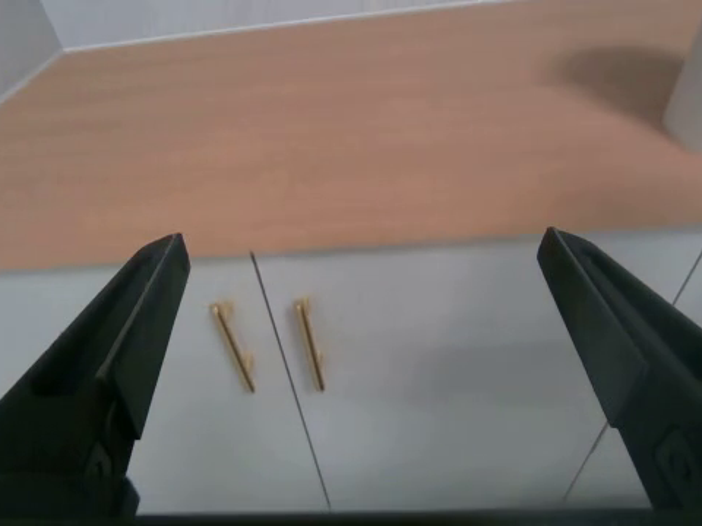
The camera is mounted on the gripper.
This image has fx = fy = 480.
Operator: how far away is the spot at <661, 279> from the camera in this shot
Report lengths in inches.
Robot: 17.9
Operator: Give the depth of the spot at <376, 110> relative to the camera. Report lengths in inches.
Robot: 21.9
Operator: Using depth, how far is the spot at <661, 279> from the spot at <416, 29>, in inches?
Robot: 21.5
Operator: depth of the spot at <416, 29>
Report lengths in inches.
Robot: 30.7
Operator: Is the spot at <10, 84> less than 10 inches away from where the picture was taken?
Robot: no
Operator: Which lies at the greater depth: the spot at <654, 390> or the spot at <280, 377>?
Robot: spot at <280, 377>
